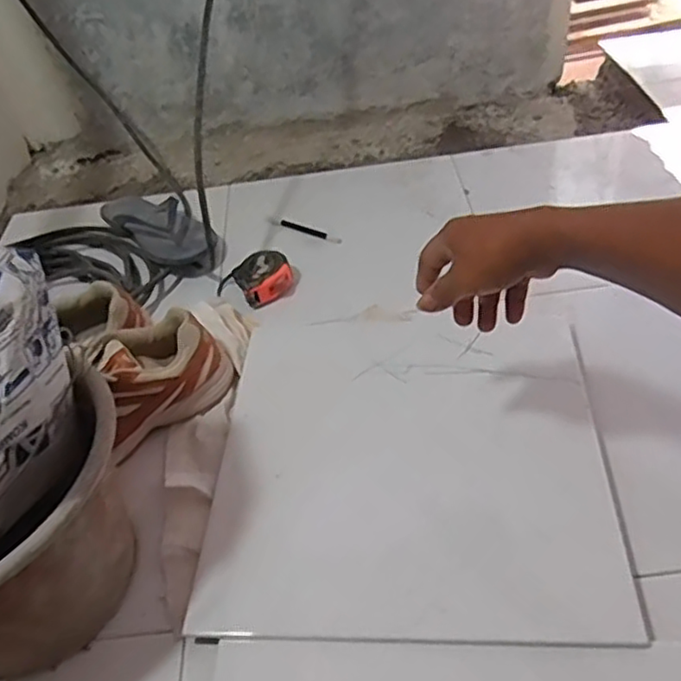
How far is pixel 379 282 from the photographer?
938 millimetres

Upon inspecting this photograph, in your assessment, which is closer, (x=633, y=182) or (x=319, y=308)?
(x=319, y=308)

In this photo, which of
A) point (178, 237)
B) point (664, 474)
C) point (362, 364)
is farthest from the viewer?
point (178, 237)

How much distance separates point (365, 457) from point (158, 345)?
0.28 meters

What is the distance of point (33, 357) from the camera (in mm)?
526

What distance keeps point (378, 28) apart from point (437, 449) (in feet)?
3.06

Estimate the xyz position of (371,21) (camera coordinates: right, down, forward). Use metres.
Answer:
(0.060, -0.622, 1.293)

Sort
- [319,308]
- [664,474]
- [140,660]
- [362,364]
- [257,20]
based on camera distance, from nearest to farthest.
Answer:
[140,660]
[664,474]
[362,364]
[319,308]
[257,20]

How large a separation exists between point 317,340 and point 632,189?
2.032 ft

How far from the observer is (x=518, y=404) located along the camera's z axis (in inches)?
29.15

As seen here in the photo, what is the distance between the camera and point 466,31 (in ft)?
4.31

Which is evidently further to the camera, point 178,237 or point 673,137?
point 673,137

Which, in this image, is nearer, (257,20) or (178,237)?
(178,237)

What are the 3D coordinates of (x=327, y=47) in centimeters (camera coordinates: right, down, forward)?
(-2.5, -58.4, 132.6)

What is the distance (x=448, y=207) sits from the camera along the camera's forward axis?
107.5cm

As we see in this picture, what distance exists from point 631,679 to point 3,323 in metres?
0.55

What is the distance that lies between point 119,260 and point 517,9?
0.89m

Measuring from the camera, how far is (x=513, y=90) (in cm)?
140.4

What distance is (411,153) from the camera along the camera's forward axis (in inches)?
52.00

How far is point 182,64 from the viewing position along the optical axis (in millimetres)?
1345

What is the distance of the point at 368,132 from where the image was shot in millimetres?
1387

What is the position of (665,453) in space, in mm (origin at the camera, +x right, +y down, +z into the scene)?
(343, 119, 703)

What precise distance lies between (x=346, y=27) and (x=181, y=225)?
1.807 ft
